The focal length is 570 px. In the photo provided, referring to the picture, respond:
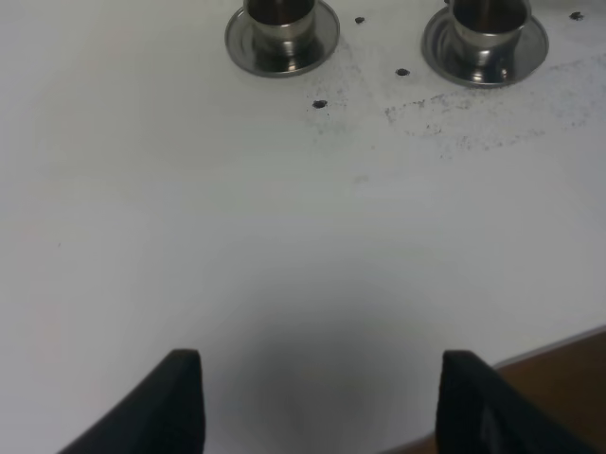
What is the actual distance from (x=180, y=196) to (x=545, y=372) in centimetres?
26.9

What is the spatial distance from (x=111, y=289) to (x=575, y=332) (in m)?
0.30

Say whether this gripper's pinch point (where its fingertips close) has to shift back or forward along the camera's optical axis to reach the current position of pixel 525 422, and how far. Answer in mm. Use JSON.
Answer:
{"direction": "back", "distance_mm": 33}

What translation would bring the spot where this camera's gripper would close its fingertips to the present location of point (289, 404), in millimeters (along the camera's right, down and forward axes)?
(-15, 73, 217)

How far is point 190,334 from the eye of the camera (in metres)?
0.37

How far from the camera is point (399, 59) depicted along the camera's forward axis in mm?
473

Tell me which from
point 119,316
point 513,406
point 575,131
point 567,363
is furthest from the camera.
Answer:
point 575,131

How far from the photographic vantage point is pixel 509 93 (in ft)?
1.47

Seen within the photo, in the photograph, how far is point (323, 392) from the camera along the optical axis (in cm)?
34.2

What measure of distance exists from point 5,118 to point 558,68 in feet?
1.46

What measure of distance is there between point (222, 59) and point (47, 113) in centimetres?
14.8

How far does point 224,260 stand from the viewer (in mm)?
391

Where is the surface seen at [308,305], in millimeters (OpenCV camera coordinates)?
(0, 48, 371)

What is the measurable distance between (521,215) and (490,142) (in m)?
0.06

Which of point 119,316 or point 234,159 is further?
point 234,159

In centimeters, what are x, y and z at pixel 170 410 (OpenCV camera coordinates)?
(-2.2, 2.9, 9.3)

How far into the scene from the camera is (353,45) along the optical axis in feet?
1.59

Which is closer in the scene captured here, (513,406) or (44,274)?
(513,406)

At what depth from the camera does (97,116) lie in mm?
465

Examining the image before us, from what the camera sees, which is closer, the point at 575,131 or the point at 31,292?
the point at 31,292

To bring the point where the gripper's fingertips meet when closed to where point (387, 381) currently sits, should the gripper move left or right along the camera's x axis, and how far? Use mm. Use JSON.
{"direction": "right", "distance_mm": 44}

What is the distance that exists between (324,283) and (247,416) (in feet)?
0.32

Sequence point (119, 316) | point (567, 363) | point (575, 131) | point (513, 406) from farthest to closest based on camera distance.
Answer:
point (575, 131) > point (119, 316) > point (567, 363) > point (513, 406)

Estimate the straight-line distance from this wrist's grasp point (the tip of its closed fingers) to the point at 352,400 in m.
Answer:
0.23

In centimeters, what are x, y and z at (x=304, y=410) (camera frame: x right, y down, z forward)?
(-0.2, 10.5, 33.8)

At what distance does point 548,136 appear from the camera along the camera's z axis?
1.391 ft

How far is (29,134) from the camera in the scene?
0.46 metres
